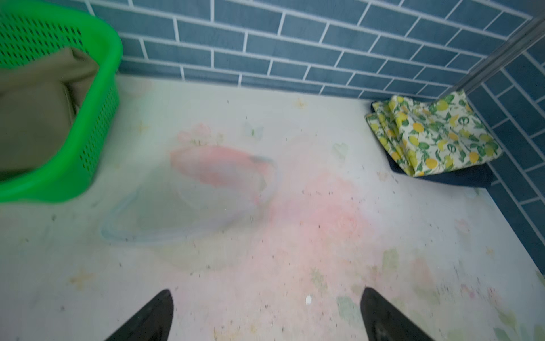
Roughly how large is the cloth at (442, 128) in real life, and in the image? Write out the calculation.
Real size ~ 21.2 cm
Edge pixels: (380, 143), (480, 120)
Apparent size = sqrt((480 - 380)**2 + (143 - 120)**2) = 103 px
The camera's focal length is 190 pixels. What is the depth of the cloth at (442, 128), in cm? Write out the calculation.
Depth = focal length * real size / apparent size = 190 * 21.2 / 103 = 39.1 cm
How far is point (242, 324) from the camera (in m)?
0.237
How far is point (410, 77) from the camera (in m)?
0.528
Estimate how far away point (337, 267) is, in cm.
29.5
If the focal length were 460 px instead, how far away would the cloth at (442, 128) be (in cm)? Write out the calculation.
Depth = focal length * real size / apparent size = 460 * 21.2 / 103 = 94.7 cm
